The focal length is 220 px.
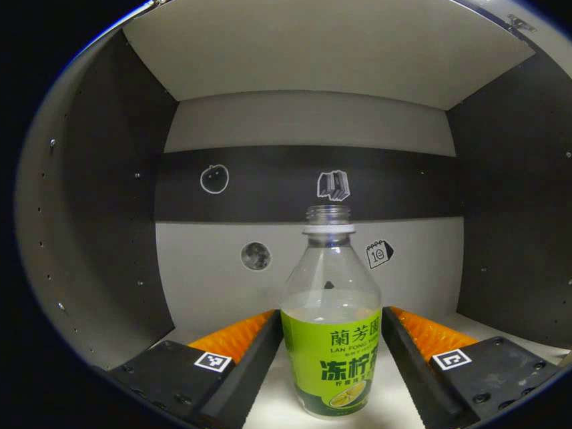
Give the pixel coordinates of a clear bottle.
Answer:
(332, 340)

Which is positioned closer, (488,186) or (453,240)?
(488,186)

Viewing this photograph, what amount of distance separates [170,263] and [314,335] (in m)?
0.269

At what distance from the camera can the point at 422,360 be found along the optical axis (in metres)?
0.062

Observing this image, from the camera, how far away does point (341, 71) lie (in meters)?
0.232

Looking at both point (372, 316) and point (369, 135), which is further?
point (369, 135)

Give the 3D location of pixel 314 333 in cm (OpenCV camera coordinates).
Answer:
(1.2, 7.5, 10.2)

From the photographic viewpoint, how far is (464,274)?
257mm

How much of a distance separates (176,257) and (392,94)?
0.448 meters

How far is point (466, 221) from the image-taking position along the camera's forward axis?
25.8 centimetres

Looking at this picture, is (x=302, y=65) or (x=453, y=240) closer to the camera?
(x=302, y=65)

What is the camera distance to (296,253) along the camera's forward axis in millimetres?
276

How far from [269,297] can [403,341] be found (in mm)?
215

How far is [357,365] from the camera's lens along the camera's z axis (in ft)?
0.314

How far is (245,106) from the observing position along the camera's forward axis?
0.965 ft

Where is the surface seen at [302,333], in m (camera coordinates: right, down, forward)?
(0.006, 0.078, 0.106)

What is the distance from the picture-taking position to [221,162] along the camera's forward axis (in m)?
0.287

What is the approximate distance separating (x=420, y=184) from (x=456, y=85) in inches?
8.08
